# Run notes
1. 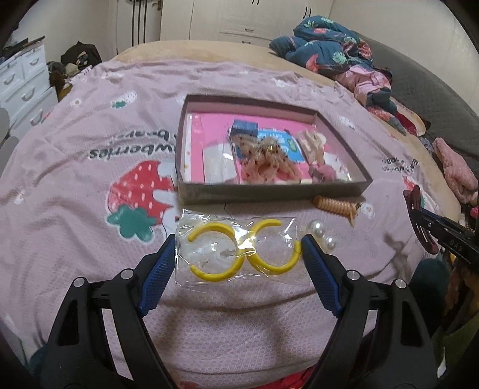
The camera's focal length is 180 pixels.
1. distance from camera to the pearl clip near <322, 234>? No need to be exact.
Maybe 184 mm.
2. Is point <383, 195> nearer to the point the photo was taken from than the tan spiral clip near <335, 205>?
No
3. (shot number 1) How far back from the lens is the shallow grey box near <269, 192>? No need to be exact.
211 mm or so.
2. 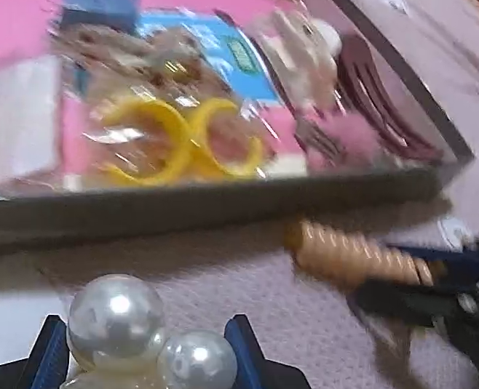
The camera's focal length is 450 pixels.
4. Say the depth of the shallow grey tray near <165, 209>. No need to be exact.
About 155 mm from the camera.
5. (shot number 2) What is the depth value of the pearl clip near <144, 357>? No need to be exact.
Roughly 99 mm.
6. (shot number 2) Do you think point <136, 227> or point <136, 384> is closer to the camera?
Point <136, 384>.
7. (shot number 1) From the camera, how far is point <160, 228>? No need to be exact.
Roughly 177 mm from the viewpoint.
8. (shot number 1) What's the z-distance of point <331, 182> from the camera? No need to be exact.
Approximately 226 mm.
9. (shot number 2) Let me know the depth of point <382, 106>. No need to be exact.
265 mm or so.
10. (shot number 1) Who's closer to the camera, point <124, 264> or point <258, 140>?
point <124, 264>
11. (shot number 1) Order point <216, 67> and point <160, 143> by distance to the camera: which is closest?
The nearer one is point <160, 143>.
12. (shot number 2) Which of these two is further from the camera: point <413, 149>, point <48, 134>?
That would be point <413, 149>.
